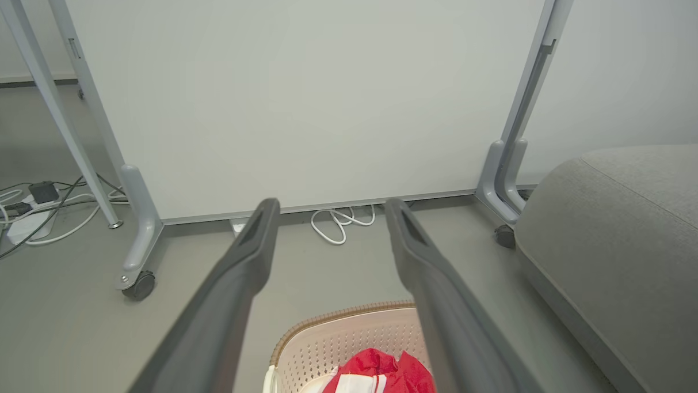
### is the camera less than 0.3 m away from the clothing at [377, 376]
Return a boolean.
false

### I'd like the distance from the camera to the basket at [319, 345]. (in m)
around 0.455 m

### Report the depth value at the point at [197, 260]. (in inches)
around 28.2 in

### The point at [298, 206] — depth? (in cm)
around 78.4 cm

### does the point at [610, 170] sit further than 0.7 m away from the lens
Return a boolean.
false

